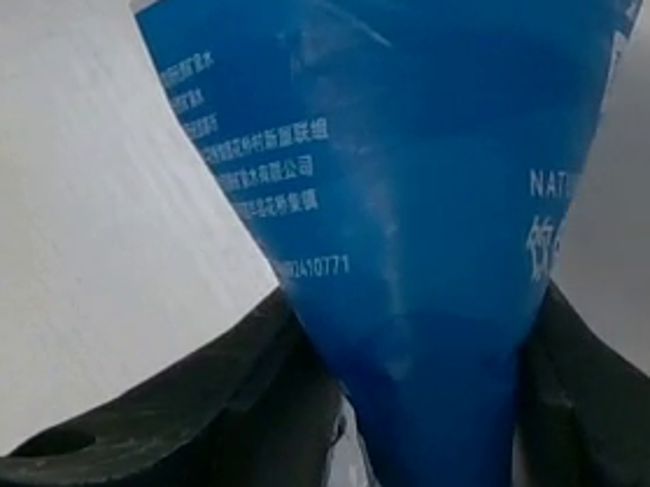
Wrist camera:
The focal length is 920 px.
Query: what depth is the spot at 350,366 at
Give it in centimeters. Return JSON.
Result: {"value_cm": 10.9}
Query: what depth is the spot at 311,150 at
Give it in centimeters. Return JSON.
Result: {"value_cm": 10.7}
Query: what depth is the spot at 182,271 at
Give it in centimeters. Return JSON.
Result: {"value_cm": 23.2}
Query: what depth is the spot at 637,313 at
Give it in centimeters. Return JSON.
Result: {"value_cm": 18.9}
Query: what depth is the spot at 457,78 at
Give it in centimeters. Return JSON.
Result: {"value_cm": 10.4}
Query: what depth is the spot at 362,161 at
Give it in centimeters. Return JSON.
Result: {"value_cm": 10.4}
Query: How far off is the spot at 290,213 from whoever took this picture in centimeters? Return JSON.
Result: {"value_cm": 11.0}
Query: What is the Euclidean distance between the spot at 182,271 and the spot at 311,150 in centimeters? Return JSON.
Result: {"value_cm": 13.0}
